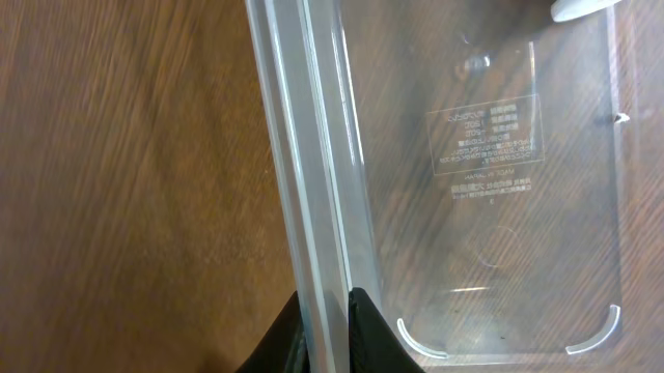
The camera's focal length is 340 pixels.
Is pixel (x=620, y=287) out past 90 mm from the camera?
Yes.
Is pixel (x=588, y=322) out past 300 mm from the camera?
No.
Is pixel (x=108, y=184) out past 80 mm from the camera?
Yes.
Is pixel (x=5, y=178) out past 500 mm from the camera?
No.
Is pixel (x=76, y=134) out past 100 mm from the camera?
Yes.
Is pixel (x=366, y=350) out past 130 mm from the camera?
No.
